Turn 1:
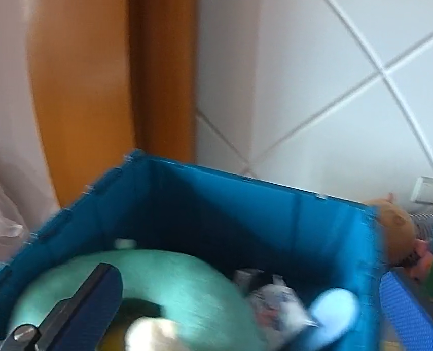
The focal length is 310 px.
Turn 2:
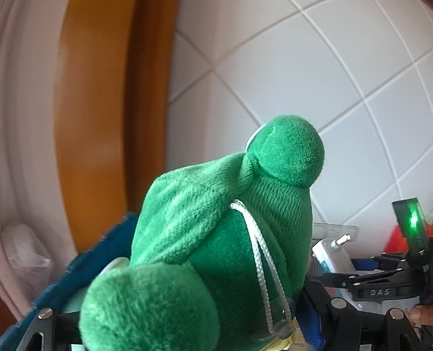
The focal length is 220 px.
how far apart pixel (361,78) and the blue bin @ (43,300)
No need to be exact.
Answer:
116cm.
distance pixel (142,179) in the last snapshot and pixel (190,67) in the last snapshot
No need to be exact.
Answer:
44cm.
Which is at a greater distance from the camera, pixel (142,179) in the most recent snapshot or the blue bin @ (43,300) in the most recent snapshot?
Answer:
Pixel (142,179) in the most recent snapshot.
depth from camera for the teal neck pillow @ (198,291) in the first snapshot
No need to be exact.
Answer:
33cm.
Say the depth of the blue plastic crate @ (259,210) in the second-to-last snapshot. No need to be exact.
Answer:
51cm.
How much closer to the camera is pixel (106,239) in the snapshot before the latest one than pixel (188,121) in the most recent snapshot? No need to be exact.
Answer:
30cm.
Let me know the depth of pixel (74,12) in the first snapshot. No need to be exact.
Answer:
58cm.
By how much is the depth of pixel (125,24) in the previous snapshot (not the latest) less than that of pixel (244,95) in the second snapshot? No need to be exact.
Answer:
16cm.
